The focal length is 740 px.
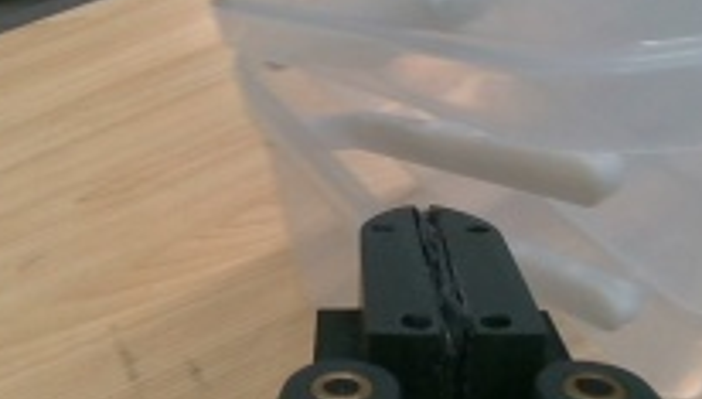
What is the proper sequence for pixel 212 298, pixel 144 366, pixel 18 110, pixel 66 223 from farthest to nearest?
pixel 18 110, pixel 66 223, pixel 212 298, pixel 144 366

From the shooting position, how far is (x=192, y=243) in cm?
31.6

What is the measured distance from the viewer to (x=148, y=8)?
1.539 feet

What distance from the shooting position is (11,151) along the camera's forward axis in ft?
1.22

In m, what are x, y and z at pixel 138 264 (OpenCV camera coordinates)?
(-0.090, 0.027, 0.310)

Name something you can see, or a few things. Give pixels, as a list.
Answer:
- box (676,39)

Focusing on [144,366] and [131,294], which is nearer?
[144,366]

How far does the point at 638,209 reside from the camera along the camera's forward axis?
0.31 m

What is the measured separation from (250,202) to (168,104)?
9.4 cm

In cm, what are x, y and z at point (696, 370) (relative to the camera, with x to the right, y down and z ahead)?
(12.3, 6.1, 26.1)

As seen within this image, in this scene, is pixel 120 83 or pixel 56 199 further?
pixel 120 83

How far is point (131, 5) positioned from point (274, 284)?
0.26 meters

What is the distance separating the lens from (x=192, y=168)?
0.35 m

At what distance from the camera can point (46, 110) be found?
0.40m

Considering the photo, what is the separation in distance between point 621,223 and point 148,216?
0.20m

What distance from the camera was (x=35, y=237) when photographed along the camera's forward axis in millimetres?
327

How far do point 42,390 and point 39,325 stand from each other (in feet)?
0.11

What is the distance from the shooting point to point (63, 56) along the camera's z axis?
1.429 feet
